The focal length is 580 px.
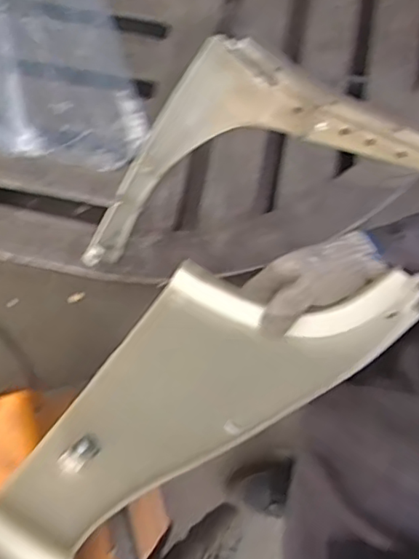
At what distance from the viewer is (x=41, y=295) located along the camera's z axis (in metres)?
1.412

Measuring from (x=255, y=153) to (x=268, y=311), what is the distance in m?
0.466

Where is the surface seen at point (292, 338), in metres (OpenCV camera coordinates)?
(0.073, 0.052, 0.534)

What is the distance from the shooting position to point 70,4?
0.927 m

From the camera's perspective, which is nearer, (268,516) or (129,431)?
(129,431)

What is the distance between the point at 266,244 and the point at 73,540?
0.647 meters

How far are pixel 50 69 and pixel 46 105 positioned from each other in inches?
2.71

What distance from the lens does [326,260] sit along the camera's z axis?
1.720 feet

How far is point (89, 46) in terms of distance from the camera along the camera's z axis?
0.936 meters

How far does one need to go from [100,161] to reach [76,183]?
0.176ft

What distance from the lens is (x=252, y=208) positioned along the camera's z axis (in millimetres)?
928

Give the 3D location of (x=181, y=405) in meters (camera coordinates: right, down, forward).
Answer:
(-0.022, 0.095, 0.450)

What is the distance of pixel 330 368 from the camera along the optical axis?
50.2cm

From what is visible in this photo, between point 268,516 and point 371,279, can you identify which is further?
point 268,516

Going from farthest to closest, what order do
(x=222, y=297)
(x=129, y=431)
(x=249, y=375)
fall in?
(x=222, y=297)
(x=249, y=375)
(x=129, y=431)

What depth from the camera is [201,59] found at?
834mm

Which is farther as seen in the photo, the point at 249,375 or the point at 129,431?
the point at 249,375

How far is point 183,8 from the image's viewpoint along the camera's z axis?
0.991m

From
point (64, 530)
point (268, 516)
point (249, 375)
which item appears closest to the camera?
point (64, 530)

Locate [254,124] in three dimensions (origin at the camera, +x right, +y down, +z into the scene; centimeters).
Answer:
(7.3, -25.3, 94.3)

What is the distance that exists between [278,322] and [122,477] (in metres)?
0.205

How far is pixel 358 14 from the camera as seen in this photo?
99.1 centimetres

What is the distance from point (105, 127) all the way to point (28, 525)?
2.287 ft
